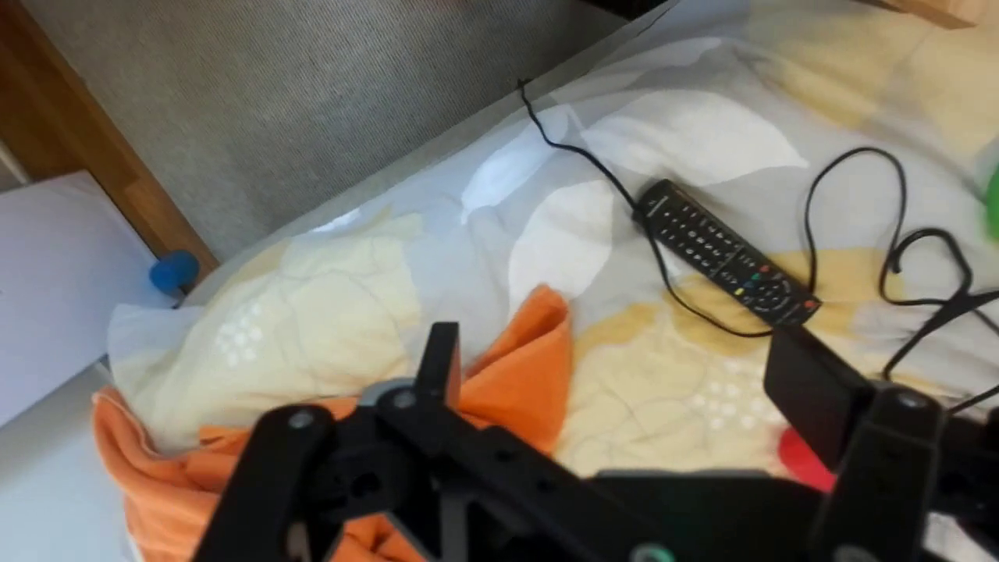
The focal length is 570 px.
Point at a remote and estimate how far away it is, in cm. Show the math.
Location: (726, 252)
Endpoints: (643, 194), (805, 322)
Apparent size = √((805 − 643)² + (322 − 194)²) = 206 px
True size ≈ 21.1 cm
Depth = focal length × true size / apparent size = 570 × 21.1 / 206 = 58.4 cm
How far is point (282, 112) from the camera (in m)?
1.188
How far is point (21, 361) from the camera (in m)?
0.901
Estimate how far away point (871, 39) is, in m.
0.504
